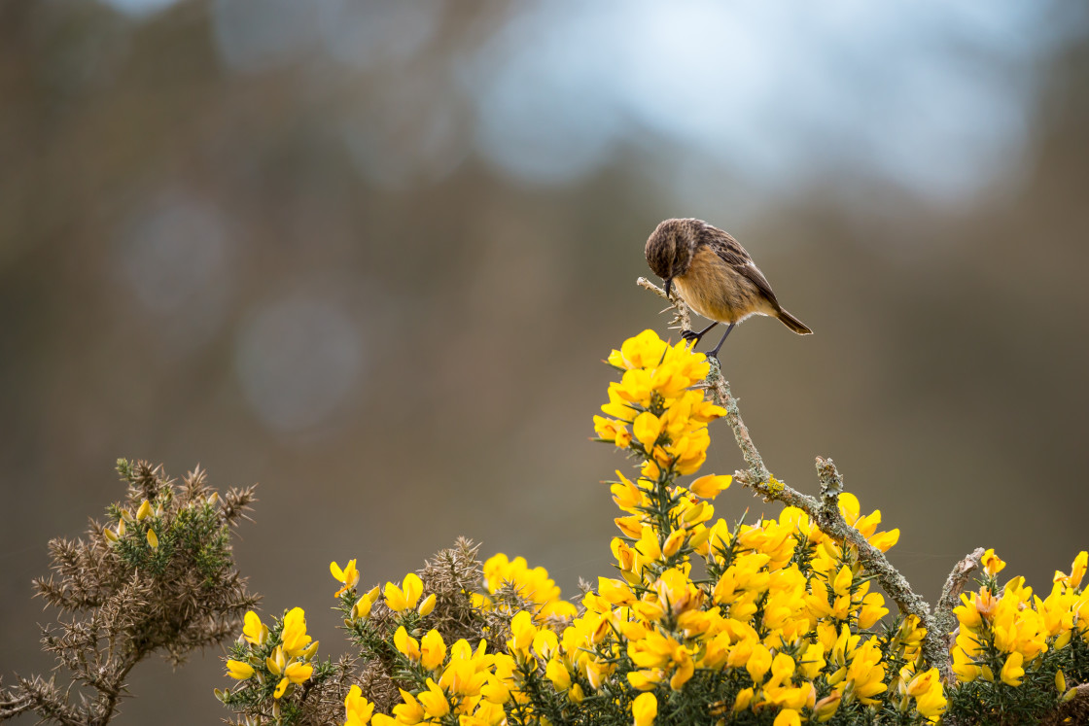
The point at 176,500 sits 79.3 centimetres from the camera.
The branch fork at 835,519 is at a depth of 63.7 centimetres.
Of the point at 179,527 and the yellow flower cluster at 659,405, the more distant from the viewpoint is the point at 179,527.
